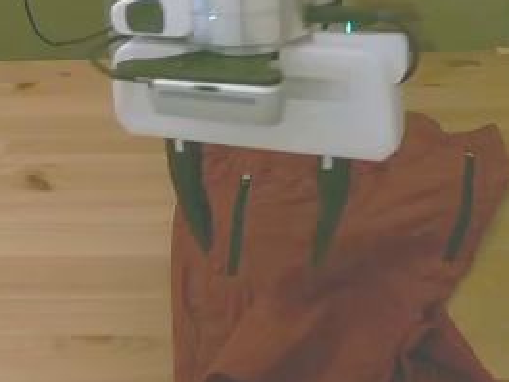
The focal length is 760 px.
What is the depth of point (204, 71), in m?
0.509
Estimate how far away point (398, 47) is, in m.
0.460
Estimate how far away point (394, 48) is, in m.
0.461
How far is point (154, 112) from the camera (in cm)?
53.5
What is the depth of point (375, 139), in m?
0.471
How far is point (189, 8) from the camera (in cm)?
46.8
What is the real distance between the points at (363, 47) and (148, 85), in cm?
15.4
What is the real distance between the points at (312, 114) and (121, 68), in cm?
13.6
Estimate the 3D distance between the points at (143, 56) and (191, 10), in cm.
6.7
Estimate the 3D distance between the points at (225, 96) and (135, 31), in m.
0.074
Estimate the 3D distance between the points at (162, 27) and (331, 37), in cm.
10.7
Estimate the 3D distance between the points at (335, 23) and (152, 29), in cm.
11.6
